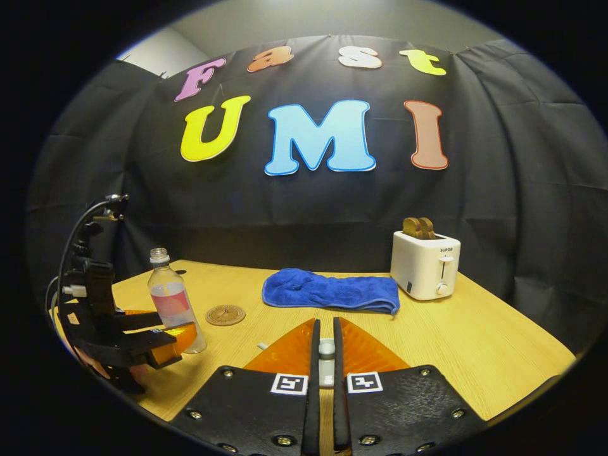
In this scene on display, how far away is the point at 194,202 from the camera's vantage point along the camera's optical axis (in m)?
0.703

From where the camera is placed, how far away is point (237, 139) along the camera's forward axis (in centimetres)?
64.6

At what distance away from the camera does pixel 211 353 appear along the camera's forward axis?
0.813 feet

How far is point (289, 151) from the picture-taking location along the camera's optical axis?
24.29 inches

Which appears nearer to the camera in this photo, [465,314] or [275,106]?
[465,314]

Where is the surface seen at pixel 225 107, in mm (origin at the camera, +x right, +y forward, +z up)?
(-335, 639, 556)

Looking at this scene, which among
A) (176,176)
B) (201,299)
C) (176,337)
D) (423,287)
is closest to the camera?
(176,337)

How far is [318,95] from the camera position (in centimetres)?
58.3

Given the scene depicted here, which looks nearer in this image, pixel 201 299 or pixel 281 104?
pixel 201 299

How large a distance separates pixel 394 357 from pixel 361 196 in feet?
1.857

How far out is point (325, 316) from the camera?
382 mm

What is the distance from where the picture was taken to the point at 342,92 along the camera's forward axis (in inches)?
22.21

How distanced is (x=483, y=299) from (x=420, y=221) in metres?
0.295

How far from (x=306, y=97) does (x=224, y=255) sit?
0.733 m

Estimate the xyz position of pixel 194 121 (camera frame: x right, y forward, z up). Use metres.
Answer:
(-0.495, 0.666, 0.526)

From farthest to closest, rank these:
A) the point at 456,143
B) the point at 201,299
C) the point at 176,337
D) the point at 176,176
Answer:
1. the point at 176,176
2. the point at 456,143
3. the point at 201,299
4. the point at 176,337

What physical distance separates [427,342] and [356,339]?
10.22 inches

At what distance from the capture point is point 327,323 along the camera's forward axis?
34.9 centimetres

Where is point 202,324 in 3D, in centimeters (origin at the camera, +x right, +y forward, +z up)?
(-22.0, 33.8, -22.4)

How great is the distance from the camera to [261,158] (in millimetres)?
637

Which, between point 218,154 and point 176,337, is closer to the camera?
point 176,337

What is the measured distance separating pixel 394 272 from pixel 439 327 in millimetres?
273

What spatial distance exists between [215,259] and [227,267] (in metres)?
0.065
